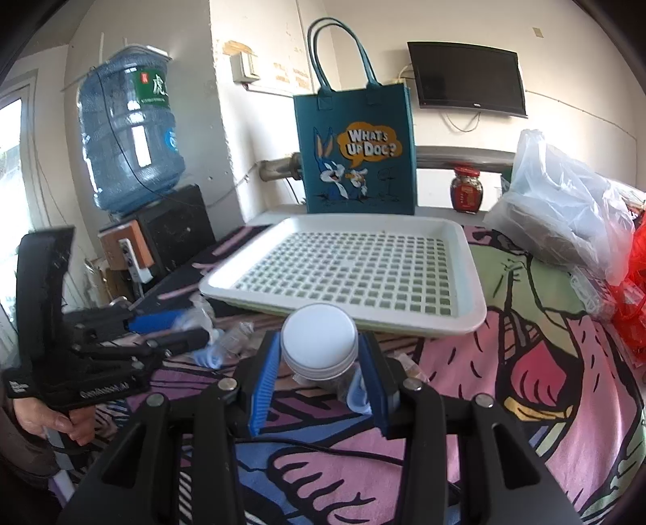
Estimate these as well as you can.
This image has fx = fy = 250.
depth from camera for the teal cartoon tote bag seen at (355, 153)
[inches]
It's roughly 19.4 inches from the lens.
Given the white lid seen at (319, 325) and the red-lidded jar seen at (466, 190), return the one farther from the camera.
The red-lidded jar sits farther back.
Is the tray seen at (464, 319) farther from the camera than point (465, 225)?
no
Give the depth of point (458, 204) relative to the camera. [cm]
48.5 centimetres or so.
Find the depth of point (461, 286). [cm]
23.1 centimetres from the camera.
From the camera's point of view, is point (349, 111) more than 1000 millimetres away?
no
